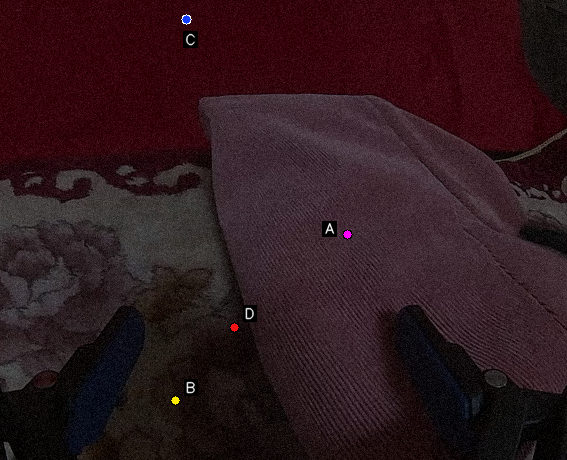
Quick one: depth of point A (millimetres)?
153
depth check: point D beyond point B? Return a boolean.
True
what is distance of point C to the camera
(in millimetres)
338
